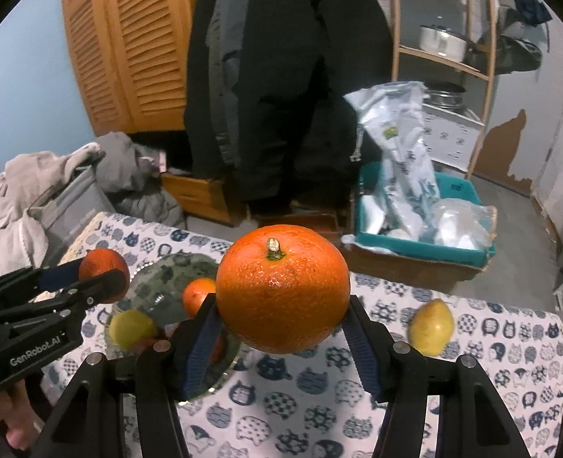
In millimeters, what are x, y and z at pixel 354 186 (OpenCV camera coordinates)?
(190, -113, 612)

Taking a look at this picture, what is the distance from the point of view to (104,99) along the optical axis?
0.711 meters

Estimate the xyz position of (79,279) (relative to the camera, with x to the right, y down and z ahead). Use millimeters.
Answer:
(-160, 38, 141)

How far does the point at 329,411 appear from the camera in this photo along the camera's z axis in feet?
0.792

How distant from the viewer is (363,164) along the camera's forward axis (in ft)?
1.952

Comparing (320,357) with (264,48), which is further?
(264,48)

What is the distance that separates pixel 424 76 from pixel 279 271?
0.968 meters

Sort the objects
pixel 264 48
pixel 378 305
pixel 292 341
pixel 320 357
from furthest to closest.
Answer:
pixel 264 48, pixel 378 305, pixel 320 357, pixel 292 341

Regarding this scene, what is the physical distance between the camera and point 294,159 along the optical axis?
63.1cm

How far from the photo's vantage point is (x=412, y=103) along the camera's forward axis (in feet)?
1.475

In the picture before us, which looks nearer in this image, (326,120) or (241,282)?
(241,282)

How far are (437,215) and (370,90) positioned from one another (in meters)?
0.302

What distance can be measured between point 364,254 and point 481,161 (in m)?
1.406

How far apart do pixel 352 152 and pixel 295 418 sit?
0.531m

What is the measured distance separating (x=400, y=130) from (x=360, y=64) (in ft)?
0.576

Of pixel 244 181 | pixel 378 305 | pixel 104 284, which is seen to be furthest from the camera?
pixel 244 181

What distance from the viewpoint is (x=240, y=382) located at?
269mm

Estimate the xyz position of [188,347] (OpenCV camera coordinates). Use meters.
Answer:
(-0.031, 0.039, 0.070)

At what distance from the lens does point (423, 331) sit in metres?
0.263

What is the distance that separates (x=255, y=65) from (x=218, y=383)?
54.0cm

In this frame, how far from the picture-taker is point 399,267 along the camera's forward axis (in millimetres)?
503

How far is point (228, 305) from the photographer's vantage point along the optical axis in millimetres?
93

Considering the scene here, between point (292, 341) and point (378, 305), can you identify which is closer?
point (292, 341)
